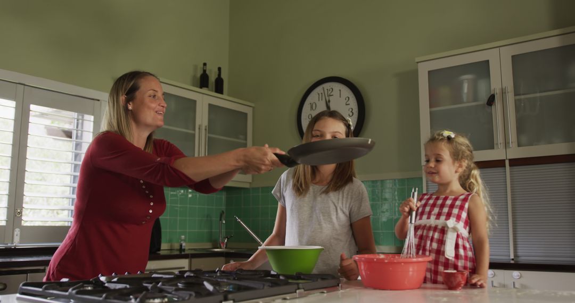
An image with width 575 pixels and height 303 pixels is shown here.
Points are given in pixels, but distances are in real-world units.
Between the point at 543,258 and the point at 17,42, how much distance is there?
3225mm

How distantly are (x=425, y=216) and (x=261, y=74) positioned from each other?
284cm

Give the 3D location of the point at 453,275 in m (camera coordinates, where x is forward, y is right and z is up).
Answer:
(1.20, 0.40, -0.30)

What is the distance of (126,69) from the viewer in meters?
3.62

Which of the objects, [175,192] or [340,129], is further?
[175,192]

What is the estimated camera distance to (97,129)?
3328mm

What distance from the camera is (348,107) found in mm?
3754

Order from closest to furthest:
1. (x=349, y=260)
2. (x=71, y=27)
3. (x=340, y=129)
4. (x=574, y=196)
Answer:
1. (x=349, y=260)
2. (x=340, y=129)
3. (x=574, y=196)
4. (x=71, y=27)

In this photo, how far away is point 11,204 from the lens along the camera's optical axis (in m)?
2.88

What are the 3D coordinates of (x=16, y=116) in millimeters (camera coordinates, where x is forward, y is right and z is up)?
(2941, -1582, 204)

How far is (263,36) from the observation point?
4.39 m

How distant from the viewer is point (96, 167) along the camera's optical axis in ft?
4.75

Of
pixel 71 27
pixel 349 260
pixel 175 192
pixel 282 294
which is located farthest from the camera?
pixel 175 192

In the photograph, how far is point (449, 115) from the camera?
10.00 feet

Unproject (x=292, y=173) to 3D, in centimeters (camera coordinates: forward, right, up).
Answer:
(182, 2, -8)

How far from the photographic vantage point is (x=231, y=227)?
4285 mm

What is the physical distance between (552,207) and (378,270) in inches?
75.0

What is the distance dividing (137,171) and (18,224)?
6.47 ft

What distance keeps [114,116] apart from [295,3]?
2.96m

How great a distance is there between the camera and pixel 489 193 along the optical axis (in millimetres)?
2871

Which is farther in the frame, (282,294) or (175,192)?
(175,192)

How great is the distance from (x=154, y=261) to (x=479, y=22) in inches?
101

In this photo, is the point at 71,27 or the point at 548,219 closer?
the point at 548,219
